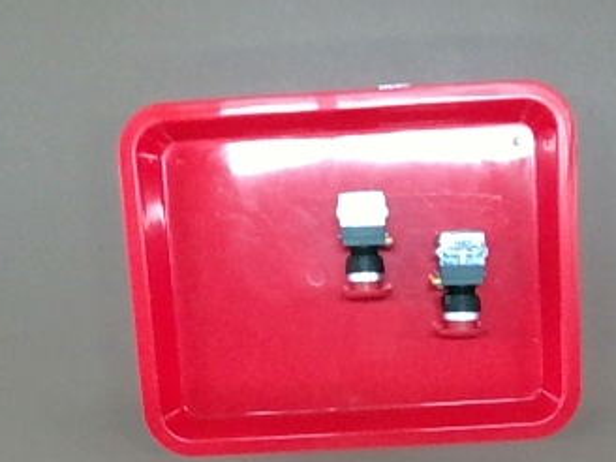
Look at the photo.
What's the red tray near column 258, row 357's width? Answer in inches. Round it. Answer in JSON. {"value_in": 13}
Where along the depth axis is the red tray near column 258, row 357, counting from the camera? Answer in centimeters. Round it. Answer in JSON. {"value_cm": 58}
